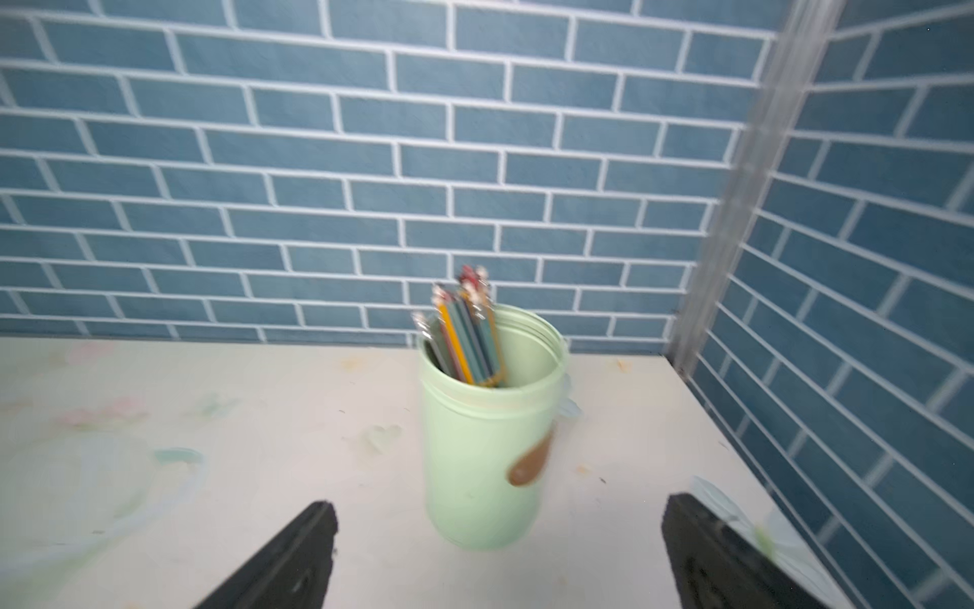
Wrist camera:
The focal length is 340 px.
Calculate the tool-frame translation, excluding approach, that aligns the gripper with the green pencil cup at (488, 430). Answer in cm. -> Go 0.3 centimeters to the left and 7.2 centimeters down.
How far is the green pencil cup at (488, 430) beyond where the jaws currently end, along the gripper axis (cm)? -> 10.4 centimeters forward.
